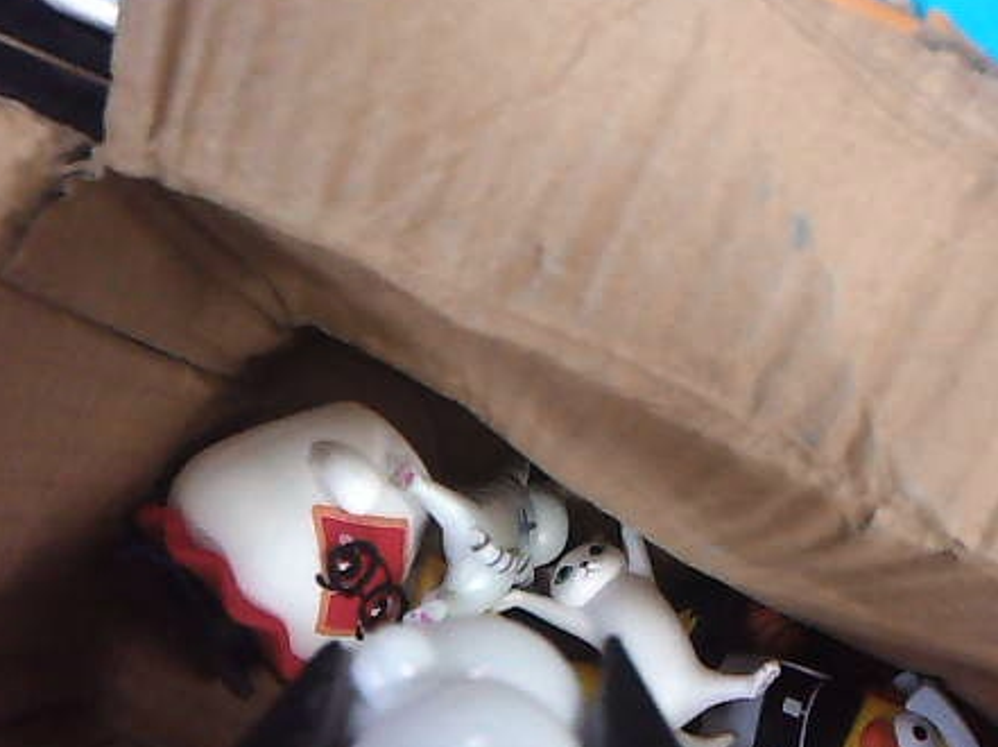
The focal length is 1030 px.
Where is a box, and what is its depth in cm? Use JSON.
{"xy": [924, 363], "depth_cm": 12.1}
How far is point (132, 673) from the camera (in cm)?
22.7
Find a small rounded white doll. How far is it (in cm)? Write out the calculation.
Location: (603, 589)
Edge pixels: (559, 564), (734, 698)
Size in the image = √((734 − 559)² + (698 − 564)²) = 220 px
Actual size ≈ 4.8 cm
Distance from the camera = focal length × actual size ÷ size in the image = 1030 × 4.8 ÷ 220 = 22.5 cm
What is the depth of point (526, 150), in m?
0.124
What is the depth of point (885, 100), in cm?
11.9
